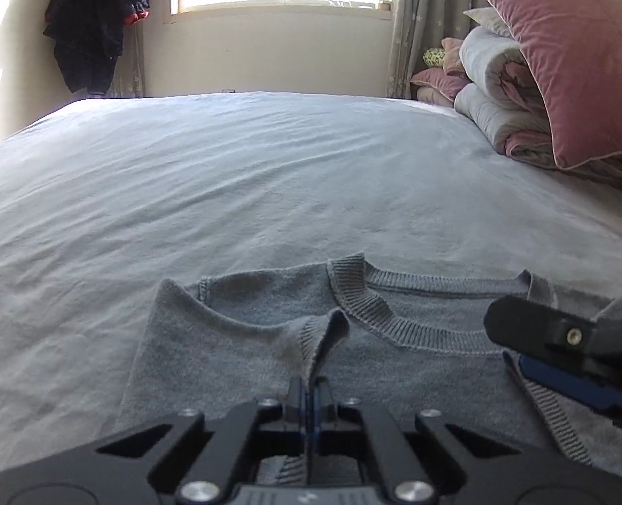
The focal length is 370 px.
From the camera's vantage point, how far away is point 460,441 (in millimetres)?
78

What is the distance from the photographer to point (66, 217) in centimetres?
36.1

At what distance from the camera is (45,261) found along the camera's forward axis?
0.28 metres

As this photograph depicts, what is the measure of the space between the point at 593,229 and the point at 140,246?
566 millimetres

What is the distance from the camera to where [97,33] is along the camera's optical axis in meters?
1.56

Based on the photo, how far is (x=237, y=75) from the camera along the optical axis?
2111 millimetres

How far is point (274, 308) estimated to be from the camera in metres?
0.24

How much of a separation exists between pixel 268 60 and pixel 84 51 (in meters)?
1.13

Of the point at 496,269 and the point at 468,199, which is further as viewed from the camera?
the point at 468,199

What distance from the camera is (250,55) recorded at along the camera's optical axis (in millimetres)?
2053

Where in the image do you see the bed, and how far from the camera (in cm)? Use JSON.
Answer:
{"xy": [212, 189], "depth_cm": 42.5}

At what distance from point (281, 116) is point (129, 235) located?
0.58 m

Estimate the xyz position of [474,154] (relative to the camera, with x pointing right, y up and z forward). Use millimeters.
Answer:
(313, 197, 644)

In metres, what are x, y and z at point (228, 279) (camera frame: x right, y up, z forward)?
(-0.058, -0.018, 0.253)

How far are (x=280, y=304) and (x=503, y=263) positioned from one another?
217 millimetres

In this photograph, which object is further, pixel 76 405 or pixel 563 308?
pixel 563 308

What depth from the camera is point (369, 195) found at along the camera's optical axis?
427 mm

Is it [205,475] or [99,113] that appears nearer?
[205,475]
